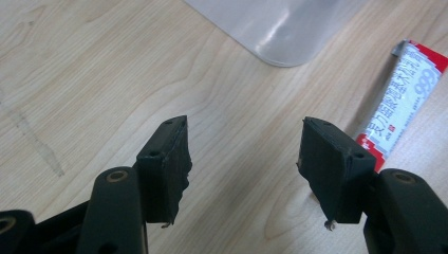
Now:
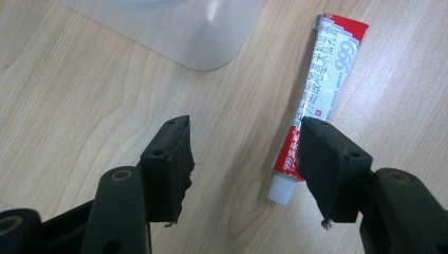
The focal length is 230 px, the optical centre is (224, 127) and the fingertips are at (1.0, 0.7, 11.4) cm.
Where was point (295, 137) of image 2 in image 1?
[365, 145]
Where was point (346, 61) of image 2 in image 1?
[425, 88]
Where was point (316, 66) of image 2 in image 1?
[396, 83]
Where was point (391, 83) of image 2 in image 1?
out of view
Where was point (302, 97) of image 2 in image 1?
[377, 109]
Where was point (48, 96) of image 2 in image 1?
[117, 55]
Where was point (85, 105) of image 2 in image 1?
[150, 70]
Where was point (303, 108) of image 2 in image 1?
[377, 119]
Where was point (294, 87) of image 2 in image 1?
[364, 101]
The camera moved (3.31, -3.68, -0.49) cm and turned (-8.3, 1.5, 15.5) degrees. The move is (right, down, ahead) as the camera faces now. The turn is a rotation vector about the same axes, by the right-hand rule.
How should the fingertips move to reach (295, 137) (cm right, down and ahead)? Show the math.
Match in image 1: (365, 145)
Lens distortion: small
Without the rotation = (365, 145) rotated by (8.3, -1.5, -15.5) degrees = (354, 75)
Shift in y = 75 − 137 = -62 px
Pixels from centre = 75 − 127 = -52 px
Depth = (focal length × move down − pixels from centre × move ahead) / shift = (230 × (-3.68) − (-52) × (-0.49)) / (-62) = (-846.4 − 25.48) / (-62) = -871.88 / (-62) = 14.1 cm
Right of the camera = (x − centre x) × depth / focal length = (295 − 224) × 14.1 / 230 = 4.4 cm
Down from the camera = (y − centre y) × depth / focal length = (137 − 127) × 14.1 / 230 = 0.6 cm
From the fingertips = (right, down, depth) − fingertips = (4.4, 0.6, 14.1) − (1.0, 0.7, 11.4) = (3.4, -0.1, 2.7) cm
Between the fingers? no
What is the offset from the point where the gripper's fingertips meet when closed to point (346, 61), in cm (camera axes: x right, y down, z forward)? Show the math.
Match in image 1: (425, 88)
Lens distortion: small
Without the rotation = (425, 88) rotated by (8.3, -1.5, -15.5) degrees = (402, 0)
Shift in y = 0 − 61 = -61 px
Pixels from centre = 0 − 127 = -127 px
Depth = (focal length × move down − pixels from centre × move ahead) / shift = (230 × (-3.68) − (-127) × (-0.49)) / (-61) = (-846.4 − 62.23) / (-61) = -908.63 / (-61) = 14.9 cm
Right of the camera = (x − centre x) × depth / focal length = (346 − 224) × 14.9 / 230 = 7.9 cm
Down from the camera = (y − centre y) × depth / focal length = (61 − 127) × 14.9 / 230 = -4.3 cm
From the fingertips = (right, down, depth) − fingertips = (7.9, -4.3, 14.9) − (1.0, 0.7, 11.4) = (6.9, -5.0, 3.5) cm
Between the fingers? no
